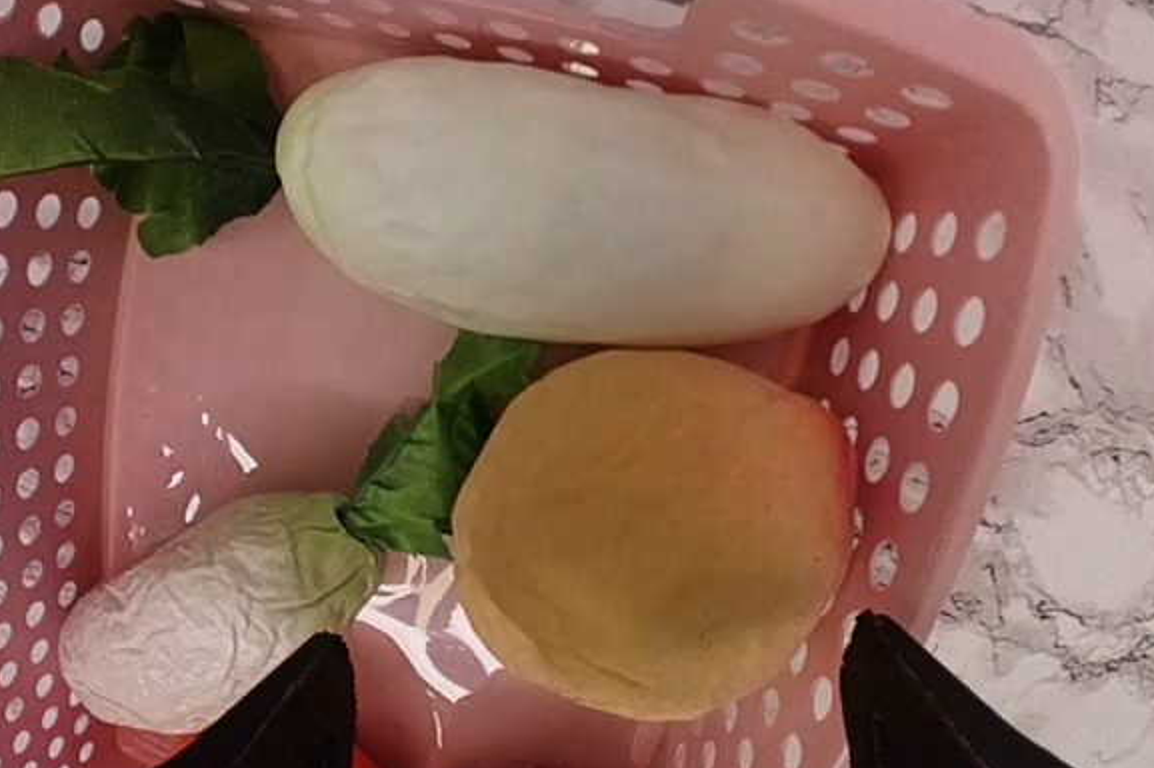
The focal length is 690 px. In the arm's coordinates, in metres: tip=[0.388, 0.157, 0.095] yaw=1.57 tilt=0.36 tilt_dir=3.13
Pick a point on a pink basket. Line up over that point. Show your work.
Pink basket: pixel (147, 389)
Where the gripper would land: (592, 642)
Gap right in the picture ≈ -0.131 m
Gap up in the picture ≈ 0.026 m
Picture right, in the arm's axes = (cos(yaw), sin(yaw)) = (cos(1.57), sin(1.57)) = (0.001, 1.000)
Picture up, in the arm's axes = (-sin(yaw), cos(yaw)) = (-1.000, 0.001)
Move = gap right · picture right + gap up · picture up = -0.131 · (0.001, 1.000) + 0.026 · (-1.000, 0.001) = (-0.026, -0.131) m
Target = tip + move = (0.388, 0.157) + (-0.026, -0.131) = (0.362, 0.026) m
Distance to move = √((-0.026)² + (-0.131)²) = 0.134 m
Lined up to begin with (within 0.02 m)? 0.134 ≥ 0.02, so no
